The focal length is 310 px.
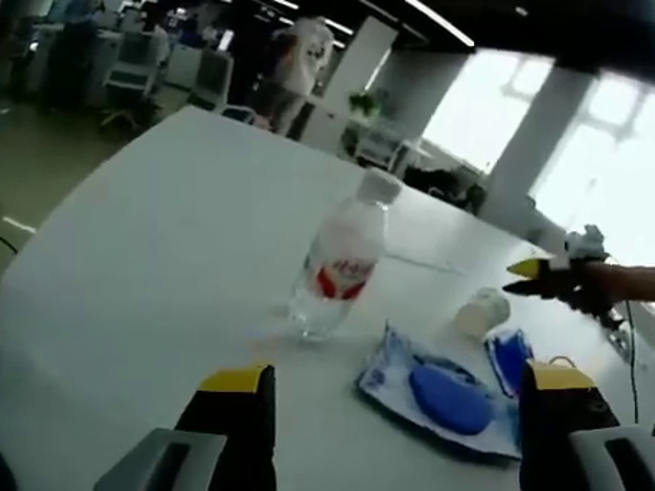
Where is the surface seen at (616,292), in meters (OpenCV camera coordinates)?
(0.423, 0.076, 0.296)

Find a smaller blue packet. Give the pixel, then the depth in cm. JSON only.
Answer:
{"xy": [509, 359], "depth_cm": 37.1}

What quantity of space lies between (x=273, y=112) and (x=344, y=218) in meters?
2.577

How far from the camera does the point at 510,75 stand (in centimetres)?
292.5

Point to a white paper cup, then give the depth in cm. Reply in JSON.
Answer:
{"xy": [484, 313], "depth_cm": 39.4}

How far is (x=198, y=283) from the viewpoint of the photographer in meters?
0.302

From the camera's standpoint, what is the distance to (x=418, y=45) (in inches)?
192.98

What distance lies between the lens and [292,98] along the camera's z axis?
244.0 centimetres

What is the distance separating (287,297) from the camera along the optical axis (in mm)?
346

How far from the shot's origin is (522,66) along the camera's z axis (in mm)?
2757

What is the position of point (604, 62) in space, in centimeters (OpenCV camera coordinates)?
(269.5, -192.4, 168.6)

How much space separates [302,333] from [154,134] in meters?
0.554

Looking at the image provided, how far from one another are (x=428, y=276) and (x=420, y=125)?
4.562 meters

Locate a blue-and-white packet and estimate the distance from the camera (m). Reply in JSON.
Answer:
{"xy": [438, 395], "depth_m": 0.275}

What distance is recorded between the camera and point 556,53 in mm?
2261

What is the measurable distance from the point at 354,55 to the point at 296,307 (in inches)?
224.69

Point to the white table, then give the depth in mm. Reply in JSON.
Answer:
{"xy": [158, 259], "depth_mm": 301}

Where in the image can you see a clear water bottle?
[338,262]

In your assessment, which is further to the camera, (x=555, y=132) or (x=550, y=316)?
(x=555, y=132)

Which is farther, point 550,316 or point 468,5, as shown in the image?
point 468,5

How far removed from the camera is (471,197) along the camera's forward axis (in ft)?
8.521
